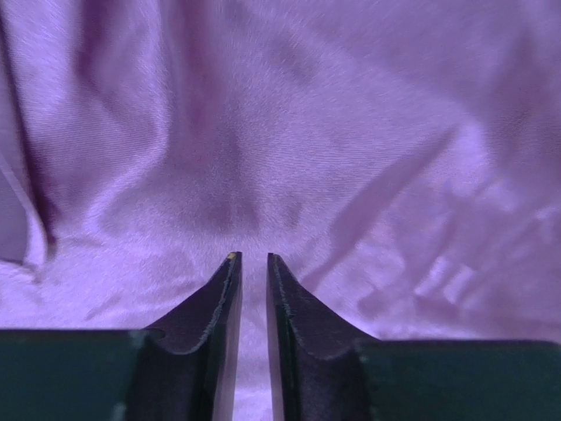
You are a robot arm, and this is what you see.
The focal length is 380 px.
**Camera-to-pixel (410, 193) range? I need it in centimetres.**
17.3

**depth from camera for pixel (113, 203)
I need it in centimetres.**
14.8

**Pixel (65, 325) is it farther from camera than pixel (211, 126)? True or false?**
True.

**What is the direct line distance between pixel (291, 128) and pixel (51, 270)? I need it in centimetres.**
12.2

